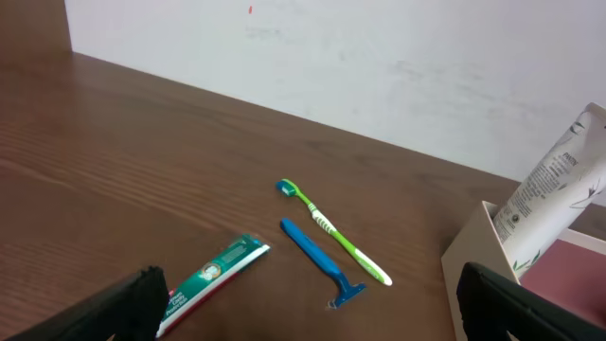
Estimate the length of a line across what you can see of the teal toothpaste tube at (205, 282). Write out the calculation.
Actual size ≈ 2.2 cm
Edges: (197, 271), (213, 292)
Size in pixels = √((213 - 197)² + (292 - 271)²) = 26 px
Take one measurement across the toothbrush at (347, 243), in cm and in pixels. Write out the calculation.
Actual size ≈ 18.2 cm
Edges: (280, 181), (391, 283)
Size in pixels = √((391 - 280)² + (283 - 181)²) = 151 px
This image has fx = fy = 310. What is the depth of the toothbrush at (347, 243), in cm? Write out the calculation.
Distance from the camera = focal length · actual size / size in pixels = 310 · 18.2 / 151 = 37.4 cm
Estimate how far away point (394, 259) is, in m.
0.351
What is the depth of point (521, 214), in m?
0.277
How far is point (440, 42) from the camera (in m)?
0.511
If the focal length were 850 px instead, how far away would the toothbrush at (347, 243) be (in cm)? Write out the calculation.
Distance from the camera = focal length · actual size / size in pixels = 850 · 18.2 / 151 = 102.5 cm
